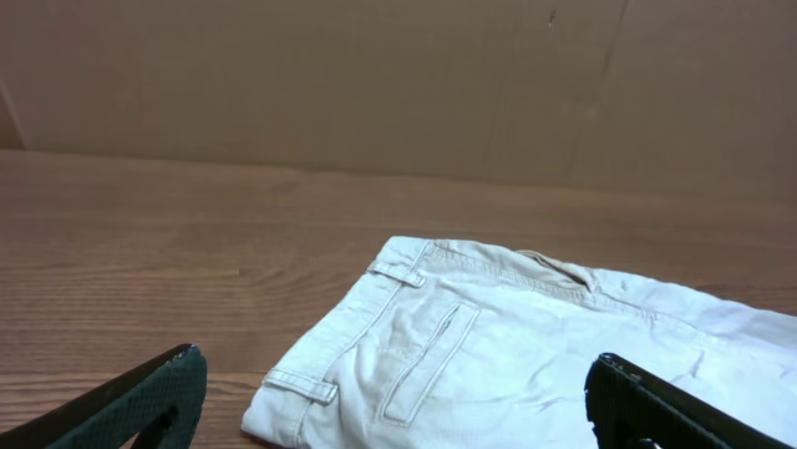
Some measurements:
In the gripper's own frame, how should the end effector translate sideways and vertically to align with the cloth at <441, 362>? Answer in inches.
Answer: 1.2 in right / 5.6 in down
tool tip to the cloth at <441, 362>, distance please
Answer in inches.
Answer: about 8.2 in
